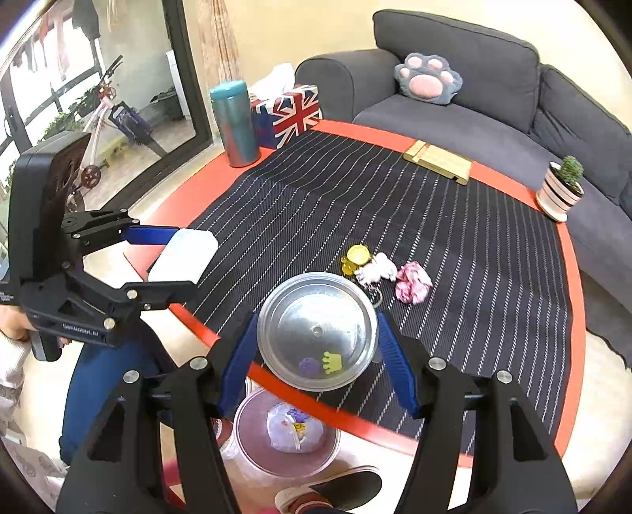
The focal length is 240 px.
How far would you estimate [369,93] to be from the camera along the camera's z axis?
67.5 cm

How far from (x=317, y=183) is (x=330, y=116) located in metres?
0.478

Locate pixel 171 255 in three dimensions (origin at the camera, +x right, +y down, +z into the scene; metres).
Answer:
(-0.122, -0.001, 0.181)

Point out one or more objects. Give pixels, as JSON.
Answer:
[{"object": "clear round container", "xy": [316, 330]}]

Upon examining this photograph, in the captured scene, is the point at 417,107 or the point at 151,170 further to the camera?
the point at 151,170

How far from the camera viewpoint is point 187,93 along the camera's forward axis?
3.736 ft

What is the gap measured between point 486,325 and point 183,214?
1.481 ft

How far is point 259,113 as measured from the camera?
393 mm

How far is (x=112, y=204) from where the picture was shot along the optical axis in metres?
1.028

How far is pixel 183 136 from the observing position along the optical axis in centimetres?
165.2

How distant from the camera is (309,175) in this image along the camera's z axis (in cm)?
38.6

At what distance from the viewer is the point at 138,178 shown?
1.122 metres

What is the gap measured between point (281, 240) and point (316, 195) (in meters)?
0.089

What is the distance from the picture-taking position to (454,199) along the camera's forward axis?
0.339 meters

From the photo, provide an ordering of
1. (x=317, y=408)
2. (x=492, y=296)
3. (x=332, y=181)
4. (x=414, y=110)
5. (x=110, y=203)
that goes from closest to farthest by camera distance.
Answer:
(x=317, y=408)
(x=492, y=296)
(x=332, y=181)
(x=414, y=110)
(x=110, y=203)

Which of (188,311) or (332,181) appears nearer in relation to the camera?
(188,311)

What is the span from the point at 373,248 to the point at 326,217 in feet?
0.251

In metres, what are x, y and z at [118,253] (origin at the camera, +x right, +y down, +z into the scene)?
(-1.047, -0.016, 0.978)
